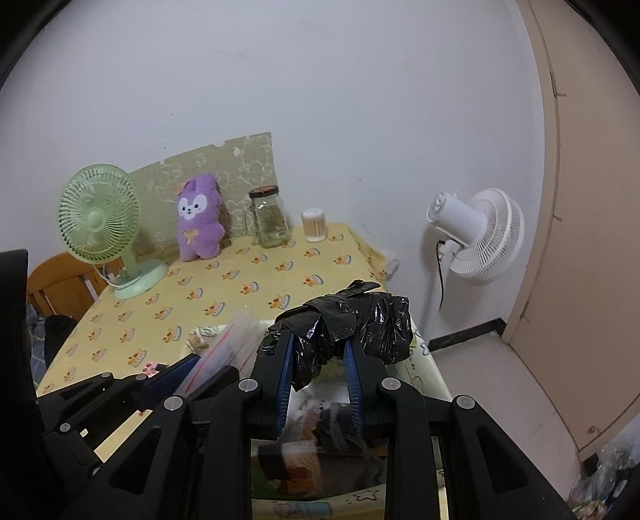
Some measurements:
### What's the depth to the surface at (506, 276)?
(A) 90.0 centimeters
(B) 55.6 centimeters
A

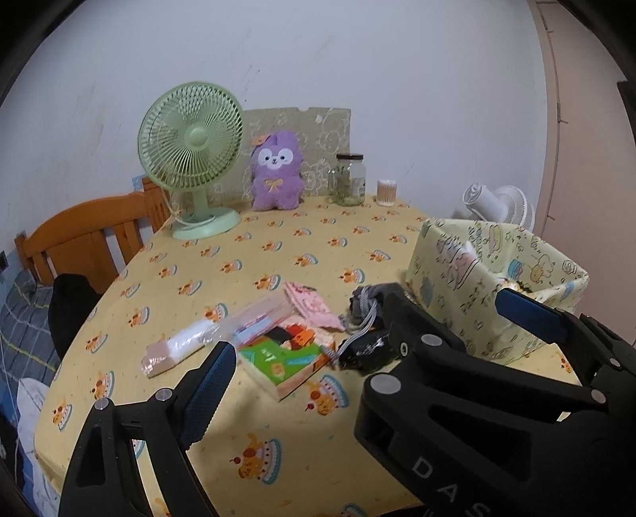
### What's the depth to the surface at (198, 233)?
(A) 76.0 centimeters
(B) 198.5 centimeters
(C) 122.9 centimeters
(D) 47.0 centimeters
D

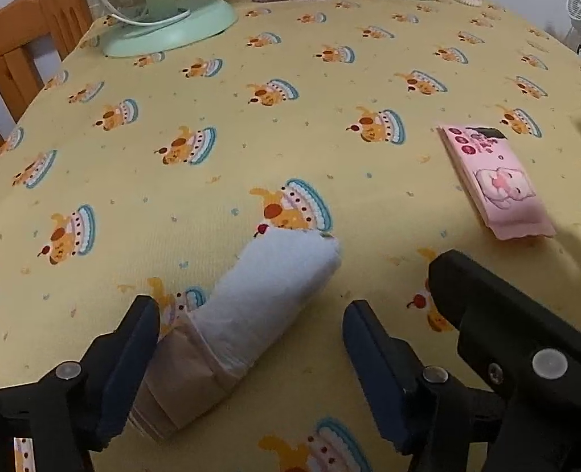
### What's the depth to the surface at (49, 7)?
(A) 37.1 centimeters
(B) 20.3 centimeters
A

